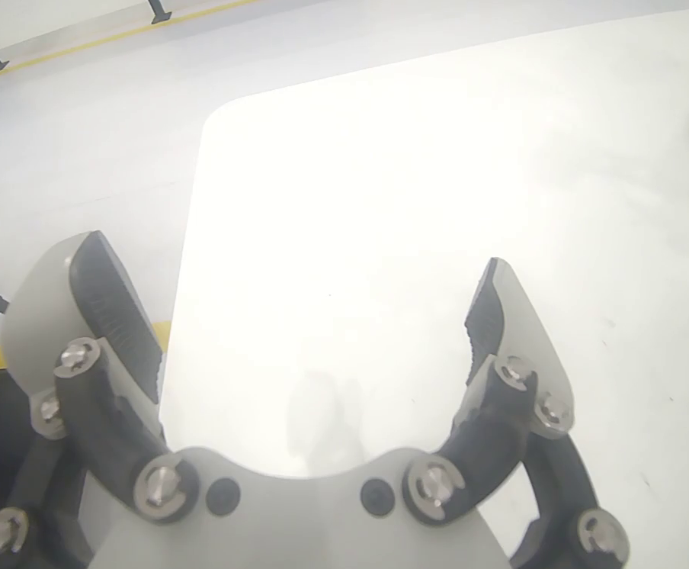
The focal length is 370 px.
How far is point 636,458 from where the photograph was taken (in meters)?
0.208

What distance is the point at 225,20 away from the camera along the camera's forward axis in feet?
7.491

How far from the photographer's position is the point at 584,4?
5.740 ft

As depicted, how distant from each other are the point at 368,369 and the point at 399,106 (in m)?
0.288

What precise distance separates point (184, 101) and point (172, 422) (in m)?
2.105

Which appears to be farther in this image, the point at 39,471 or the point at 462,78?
the point at 462,78

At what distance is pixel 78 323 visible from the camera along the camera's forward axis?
0.285 feet

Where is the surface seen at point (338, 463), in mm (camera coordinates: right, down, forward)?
(-4, 105, 225)

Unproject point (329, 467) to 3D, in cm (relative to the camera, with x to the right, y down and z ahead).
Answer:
(-0.9, 10.7, 22.4)

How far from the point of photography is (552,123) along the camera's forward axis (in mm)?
345

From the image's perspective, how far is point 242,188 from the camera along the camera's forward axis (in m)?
0.354

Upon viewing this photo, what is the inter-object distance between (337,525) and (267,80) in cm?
214.1

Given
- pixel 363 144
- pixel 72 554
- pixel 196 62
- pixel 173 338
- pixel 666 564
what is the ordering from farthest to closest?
pixel 196 62, pixel 363 144, pixel 173 338, pixel 666 564, pixel 72 554

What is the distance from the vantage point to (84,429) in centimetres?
6.9

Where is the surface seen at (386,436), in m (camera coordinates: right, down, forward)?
(0.024, 0.090, 0.229)

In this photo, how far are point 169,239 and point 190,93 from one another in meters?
1.057

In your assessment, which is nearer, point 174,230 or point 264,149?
point 264,149

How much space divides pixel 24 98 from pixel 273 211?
319.3 centimetres

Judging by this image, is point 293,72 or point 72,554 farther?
point 293,72

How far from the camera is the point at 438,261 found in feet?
0.932

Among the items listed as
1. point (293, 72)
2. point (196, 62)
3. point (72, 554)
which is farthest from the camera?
point (196, 62)

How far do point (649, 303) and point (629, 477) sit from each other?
111 mm

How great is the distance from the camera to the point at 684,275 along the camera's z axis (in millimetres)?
255
